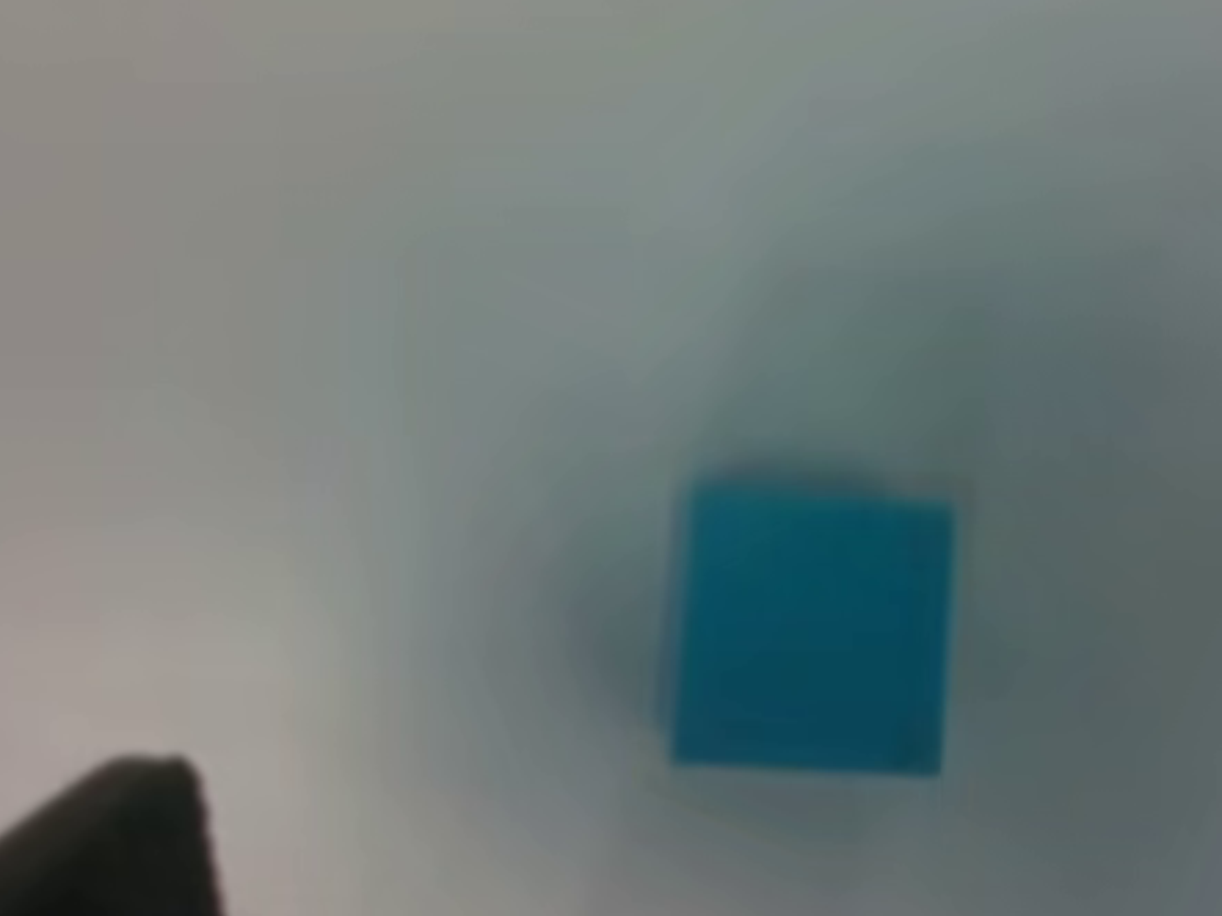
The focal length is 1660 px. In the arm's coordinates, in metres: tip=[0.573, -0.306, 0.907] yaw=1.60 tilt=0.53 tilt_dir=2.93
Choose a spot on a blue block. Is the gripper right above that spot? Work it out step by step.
Blue block: at (812, 619)
Spot straight below the gripper: (723, 723)
Gap right in the picture ≈ 0.013 m
Gap up in the picture ≈ 0.014 m
Picture right, in the arm's axes = (cos(yaw), sin(yaw)) = (cos(1.60), sin(1.60)) = (-0.029, 1.000)
Picture up, in the arm's axes = (-sin(yaw), cos(yaw)) = (-1.000, -0.029)
Move = gap right × picture right + gap up × picture up = 0.013 × (-0.029, 1.000) + 0.014 × (-1.000, -0.029) = (-0.014, 0.013) m
New position = tip + move = (0.573, -0.306) + (-0.014, 0.013) = (0.559, -0.293) m
Length of the move = √((-0.014)² + 0.013²) = 0.019 m
Lined up (within 0.02 m)? 0.019 < 0.02, so yes
